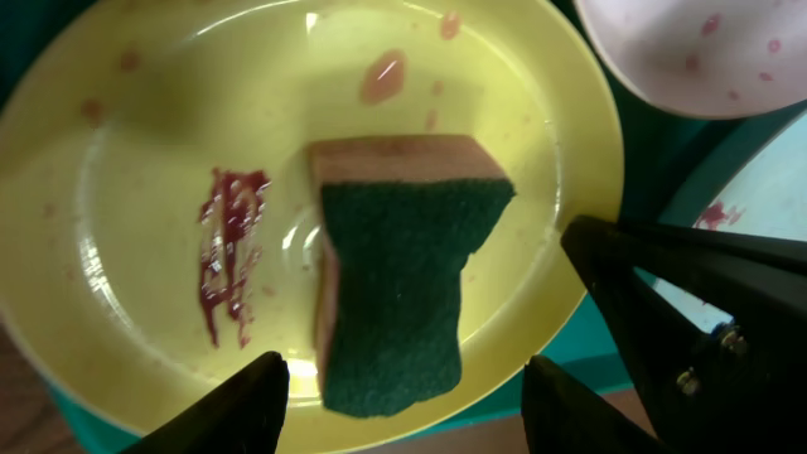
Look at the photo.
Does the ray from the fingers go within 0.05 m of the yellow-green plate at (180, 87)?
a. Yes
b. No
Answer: b
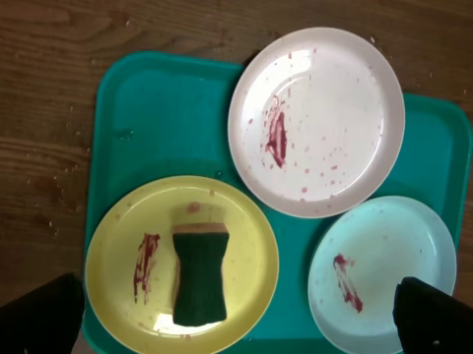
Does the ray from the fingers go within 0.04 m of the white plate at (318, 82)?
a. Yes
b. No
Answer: b
